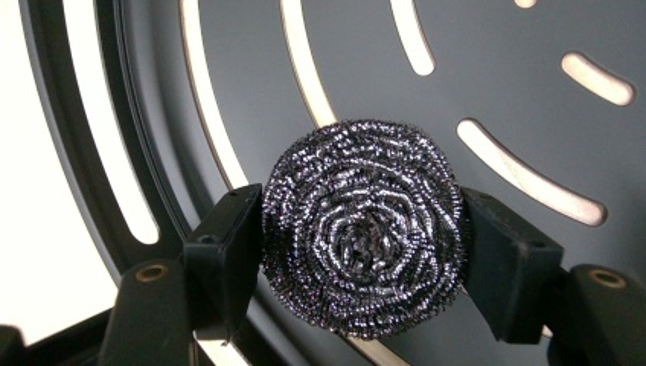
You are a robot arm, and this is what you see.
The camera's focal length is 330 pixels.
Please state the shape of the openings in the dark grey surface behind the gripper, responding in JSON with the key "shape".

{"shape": "mostly curved slots with rounded ends"}

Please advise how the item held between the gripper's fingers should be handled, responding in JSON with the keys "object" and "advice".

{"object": "metal scourer", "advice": "Grip it gently but securely, as it is compressible, and avoid snagging or pulling its metal strands."}

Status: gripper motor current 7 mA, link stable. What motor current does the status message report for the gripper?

7 mA

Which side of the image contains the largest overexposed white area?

The left side.

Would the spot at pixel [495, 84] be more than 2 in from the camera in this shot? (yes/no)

yes

